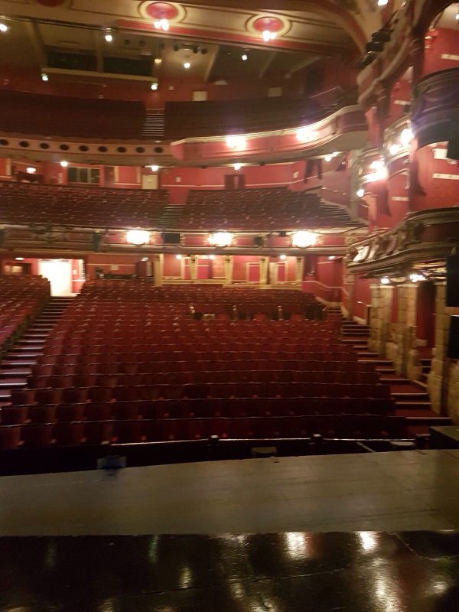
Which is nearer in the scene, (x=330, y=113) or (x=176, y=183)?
(x=330, y=113)

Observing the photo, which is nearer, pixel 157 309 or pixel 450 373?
pixel 450 373

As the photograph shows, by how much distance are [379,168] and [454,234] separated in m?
3.90

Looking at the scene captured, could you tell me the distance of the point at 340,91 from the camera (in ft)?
42.9

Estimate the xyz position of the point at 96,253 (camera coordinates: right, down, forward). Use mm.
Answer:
(-4418, -1734, 12867)

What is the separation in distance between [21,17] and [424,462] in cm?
1573

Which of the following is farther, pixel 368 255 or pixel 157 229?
pixel 157 229

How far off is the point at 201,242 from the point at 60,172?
7.92m

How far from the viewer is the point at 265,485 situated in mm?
2424

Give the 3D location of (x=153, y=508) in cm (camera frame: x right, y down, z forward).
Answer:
(-42, 112, 216)

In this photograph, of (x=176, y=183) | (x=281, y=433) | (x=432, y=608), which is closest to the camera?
(x=432, y=608)

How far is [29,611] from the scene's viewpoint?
1.33 meters

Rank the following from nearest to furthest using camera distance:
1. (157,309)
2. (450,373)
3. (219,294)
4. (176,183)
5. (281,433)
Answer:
(281,433)
(450,373)
(157,309)
(219,294)
(176,183)

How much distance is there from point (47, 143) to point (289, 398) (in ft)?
46.7

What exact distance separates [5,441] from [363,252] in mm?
6866

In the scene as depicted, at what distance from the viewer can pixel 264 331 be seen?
7.57 metres

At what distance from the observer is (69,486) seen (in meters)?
2.43

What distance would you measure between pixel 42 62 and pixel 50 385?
15718 mm

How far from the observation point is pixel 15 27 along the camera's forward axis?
13.2 metres

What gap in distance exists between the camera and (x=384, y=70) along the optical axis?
7.59 metres

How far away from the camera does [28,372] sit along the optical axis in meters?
6.34

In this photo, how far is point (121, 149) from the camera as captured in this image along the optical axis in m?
14.8

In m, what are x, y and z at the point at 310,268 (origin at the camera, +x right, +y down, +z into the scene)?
(3.11, -1.42, 14.84)
